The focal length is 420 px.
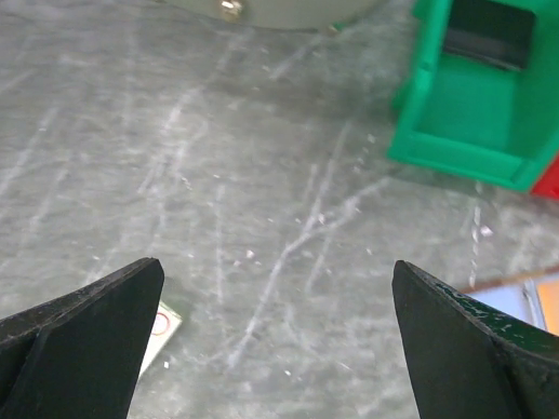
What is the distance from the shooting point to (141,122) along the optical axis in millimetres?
367

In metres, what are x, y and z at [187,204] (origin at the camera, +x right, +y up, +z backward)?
(-0.077, 0.004, -0.359)

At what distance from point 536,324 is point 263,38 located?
34.4 centimetres

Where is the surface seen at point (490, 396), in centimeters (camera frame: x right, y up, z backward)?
(4.3, -3.8, -8.3)

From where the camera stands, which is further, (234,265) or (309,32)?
(309,32)

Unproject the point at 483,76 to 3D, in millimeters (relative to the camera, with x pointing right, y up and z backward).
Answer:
(184, 121, -376)

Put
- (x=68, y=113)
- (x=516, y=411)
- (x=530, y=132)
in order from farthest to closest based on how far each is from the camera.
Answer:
1. (x=68, y=113)
2. (x=530, y=132)
3. (x=516, y=411)

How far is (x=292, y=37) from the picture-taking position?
0.379 meters

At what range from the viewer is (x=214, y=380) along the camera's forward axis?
0.342 meters

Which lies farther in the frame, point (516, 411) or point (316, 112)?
point (316, 112)

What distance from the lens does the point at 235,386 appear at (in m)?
0.342

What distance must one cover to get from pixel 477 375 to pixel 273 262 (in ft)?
0.887

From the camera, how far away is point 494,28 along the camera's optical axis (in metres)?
0.365

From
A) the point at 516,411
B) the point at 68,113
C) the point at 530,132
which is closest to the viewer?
the point at 516,411

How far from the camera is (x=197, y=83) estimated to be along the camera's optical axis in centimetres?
37.2

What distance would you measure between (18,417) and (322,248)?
0.961ft

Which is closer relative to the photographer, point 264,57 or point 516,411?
point 516,411

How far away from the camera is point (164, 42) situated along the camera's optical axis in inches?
14.79

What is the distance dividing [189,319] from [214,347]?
0.031 meters

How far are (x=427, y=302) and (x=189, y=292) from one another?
0.261 meters

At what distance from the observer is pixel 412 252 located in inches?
14.11

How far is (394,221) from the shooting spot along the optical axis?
14.22 inches

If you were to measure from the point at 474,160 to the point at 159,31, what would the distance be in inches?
11.34
